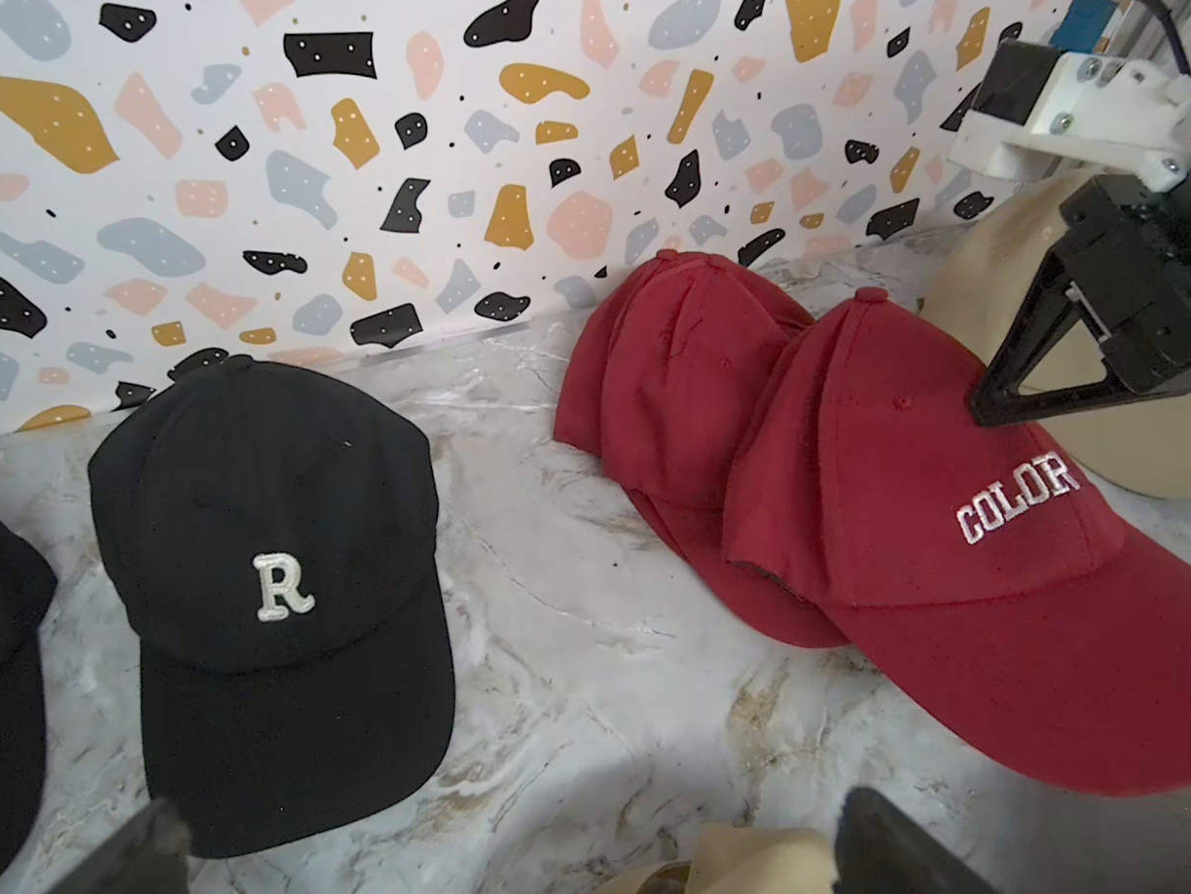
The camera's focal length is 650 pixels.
Q1. Suppose a bug flipped the camera feed horizontally. Would the black cap seen at <261, 485> then show up to the right or left of the corner tan cap seen at <1182, 448>?
A1. right

Q2. Sliding the black cap seen at <261, 485> away from the corner tan cap seen at <1182, 448>? Push it left or right, as the camera sees it?
A2. left

Q3. Of the red cap seen at <1065, 643> and the corner tan cap seen at <1182, 448>, is the red cap seen at <1065, 643> the one that isn't nearer the camera?
A3. no

